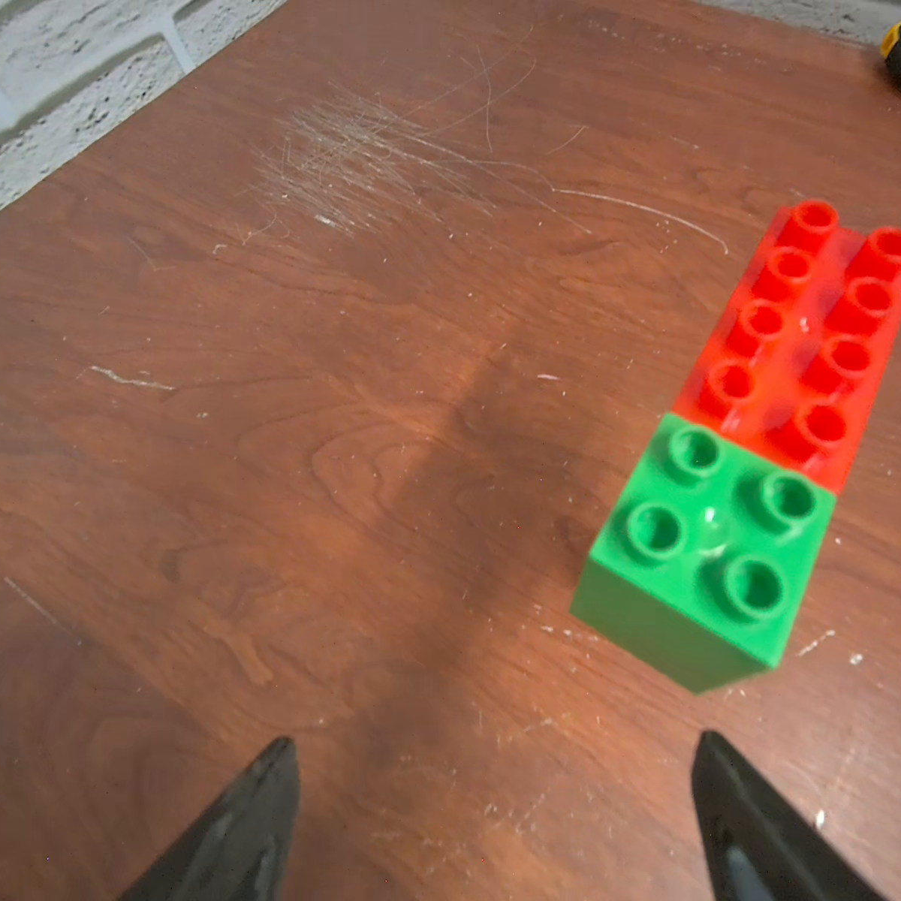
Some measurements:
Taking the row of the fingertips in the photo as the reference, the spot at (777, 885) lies below it.
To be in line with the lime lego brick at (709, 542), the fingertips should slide 3.3cm right.
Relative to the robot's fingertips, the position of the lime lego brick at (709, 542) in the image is higher.
